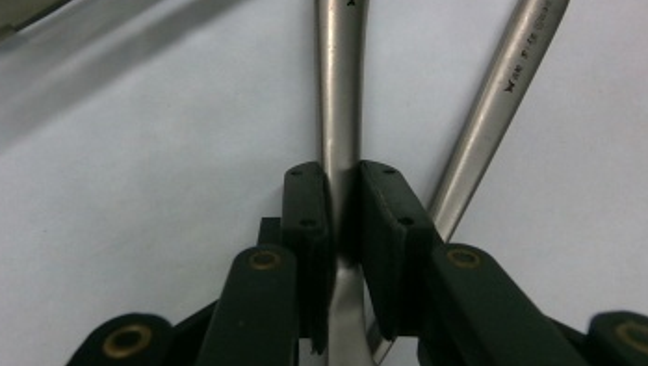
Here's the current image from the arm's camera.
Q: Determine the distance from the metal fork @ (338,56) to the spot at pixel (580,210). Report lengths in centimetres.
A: 8.7 cm
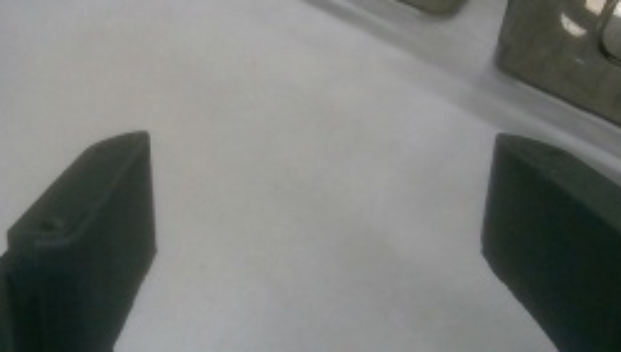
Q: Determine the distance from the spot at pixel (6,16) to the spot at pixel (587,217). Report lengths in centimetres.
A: 29.5 cm
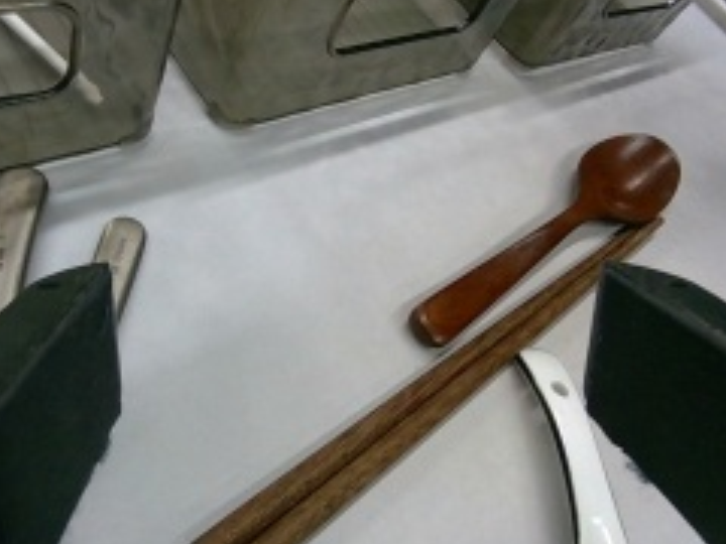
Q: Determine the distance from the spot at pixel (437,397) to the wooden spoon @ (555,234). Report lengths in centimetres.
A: 9.9 cm
